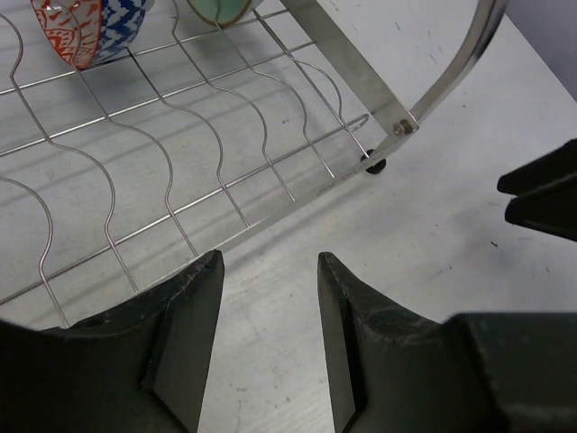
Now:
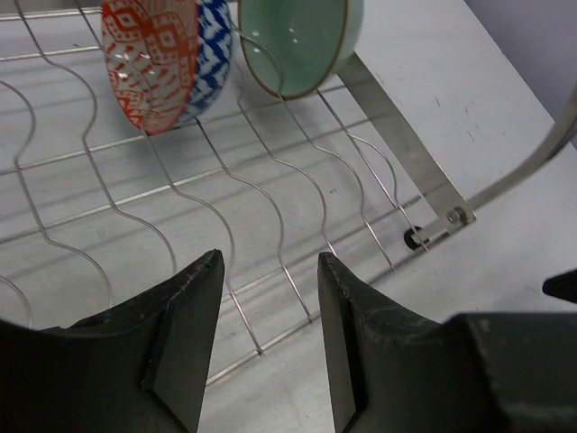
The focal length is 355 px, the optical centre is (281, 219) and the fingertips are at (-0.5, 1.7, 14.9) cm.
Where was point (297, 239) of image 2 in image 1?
[248, 170]
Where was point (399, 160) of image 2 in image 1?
[344, 79]
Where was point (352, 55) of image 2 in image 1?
out of view
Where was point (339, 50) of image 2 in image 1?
out of view
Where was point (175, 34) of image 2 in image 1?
out of view
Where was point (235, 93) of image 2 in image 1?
[169, 24]
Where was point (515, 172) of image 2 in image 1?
[447, 72]
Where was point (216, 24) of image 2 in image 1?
out of view
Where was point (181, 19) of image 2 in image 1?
out of view
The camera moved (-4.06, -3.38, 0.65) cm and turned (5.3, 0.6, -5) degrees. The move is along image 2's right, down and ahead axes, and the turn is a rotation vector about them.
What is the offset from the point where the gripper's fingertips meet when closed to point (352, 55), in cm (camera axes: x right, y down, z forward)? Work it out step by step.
Match in image 1: out of view, so can't triangulate
Depth by eye ≈ 30.0 cm
Right of the camera ≈ 6.1 cm
Down from the camera ≈ -14.0 cm
Offset = (right, down, depth) - fingertips = (6.1, -14.0, 30.0) - (-0.5, 1.7, 14.9) = (6.6, -15.7, 15.1) cm
Between the fingers? no
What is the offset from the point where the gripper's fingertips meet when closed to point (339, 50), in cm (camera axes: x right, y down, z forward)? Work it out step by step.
Match in image 1: out of view, so can't triangulate
Depth by eye ≈ 23.6 cm
Right of the camera = (x - centre x) * depth / focal length = (339 - 281) * 23.6 / 355 = 3.9 cm
Down from the camera = (y - centre y) * depth / focal length = (50 - 219) * 23.6 / 355 = -11.2 cm
Offset = (right, down, depth) - fingertips = (3.9, -11.2, 23.6) - (-0.5, 1.7, 14.9) = (4.4, -12.9, 8.7) cm
Between the fingers? no
